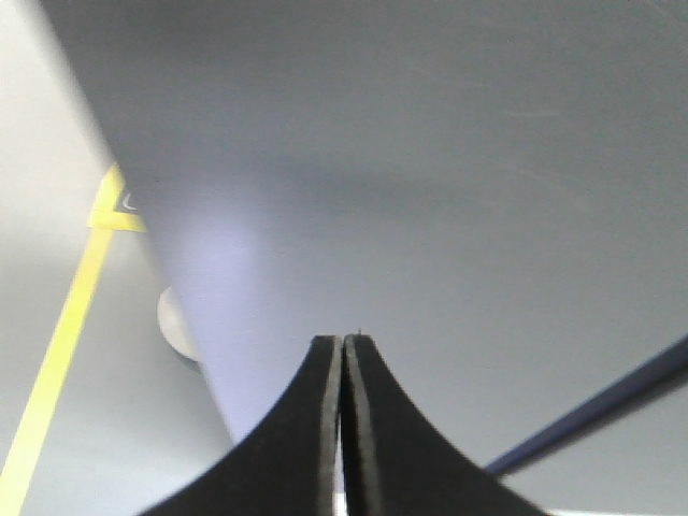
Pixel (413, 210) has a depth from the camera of 26.5 cm.
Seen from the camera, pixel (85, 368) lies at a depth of 108.4 cm.
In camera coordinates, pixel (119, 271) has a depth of 123.7 cm.
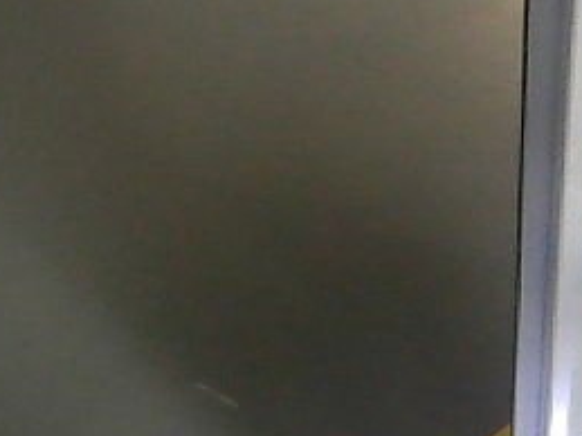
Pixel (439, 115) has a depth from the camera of 182.2 cm.
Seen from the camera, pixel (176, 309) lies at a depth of 155.0 cm.
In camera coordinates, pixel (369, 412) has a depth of 140.5 cm.
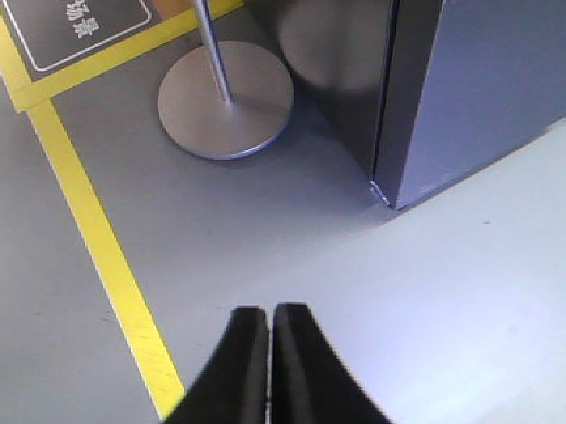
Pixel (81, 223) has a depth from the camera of 122.6 cm.
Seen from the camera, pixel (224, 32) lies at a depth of 136.8 cm.
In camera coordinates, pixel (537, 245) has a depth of 114.9 cm.
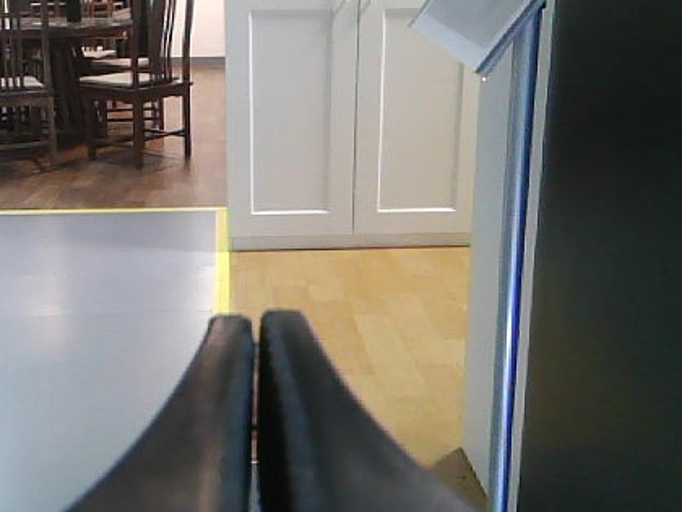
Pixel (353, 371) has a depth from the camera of 217.1 cm.
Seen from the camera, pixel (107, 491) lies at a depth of 7.2 cm.
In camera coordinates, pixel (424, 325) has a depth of 241.4 cm.
